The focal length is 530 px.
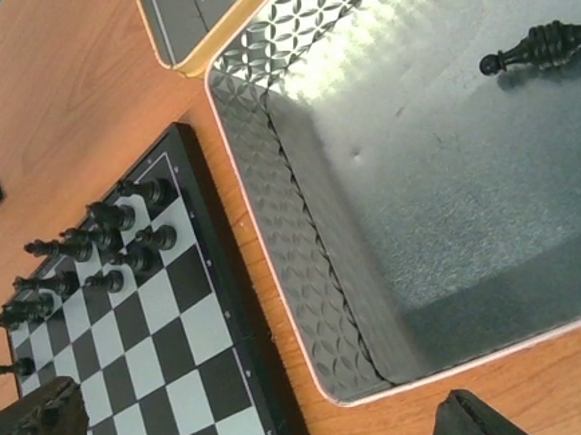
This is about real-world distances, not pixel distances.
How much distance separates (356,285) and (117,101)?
9.75 inches

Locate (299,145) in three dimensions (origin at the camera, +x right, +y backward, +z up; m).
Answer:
(0.004, -0.273, 0.037)

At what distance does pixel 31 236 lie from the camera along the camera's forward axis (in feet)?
1.530

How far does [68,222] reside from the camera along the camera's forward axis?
426mm

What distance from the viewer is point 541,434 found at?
0.200 m

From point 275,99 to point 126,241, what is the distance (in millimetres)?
141

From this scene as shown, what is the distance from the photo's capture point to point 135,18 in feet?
1.250

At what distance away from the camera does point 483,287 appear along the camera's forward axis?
0.213m

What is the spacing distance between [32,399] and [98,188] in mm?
348

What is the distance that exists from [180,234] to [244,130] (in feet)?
0.282

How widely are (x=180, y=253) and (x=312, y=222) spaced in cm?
9.1

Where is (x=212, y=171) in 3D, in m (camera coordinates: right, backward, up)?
(-0.048, -0.318, 0.028)

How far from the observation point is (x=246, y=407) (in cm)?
26.9

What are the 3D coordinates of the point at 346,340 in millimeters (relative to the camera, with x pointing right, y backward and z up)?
(24, -234, -55)

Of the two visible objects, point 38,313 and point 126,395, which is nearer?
point 126,395

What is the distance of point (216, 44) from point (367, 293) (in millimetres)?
136

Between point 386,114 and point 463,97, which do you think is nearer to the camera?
point 463,97

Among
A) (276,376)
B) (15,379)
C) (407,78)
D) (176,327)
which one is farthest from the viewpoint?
(15,379)

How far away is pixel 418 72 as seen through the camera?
0.776 feet

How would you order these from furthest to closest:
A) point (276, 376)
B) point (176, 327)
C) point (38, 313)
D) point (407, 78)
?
point (38, 313) → point (176, 327) → point (276, 376) → point (407, 78)

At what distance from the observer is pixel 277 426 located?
0.845ft

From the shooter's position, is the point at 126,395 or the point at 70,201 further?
the point at 70,201

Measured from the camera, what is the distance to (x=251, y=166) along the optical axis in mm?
247
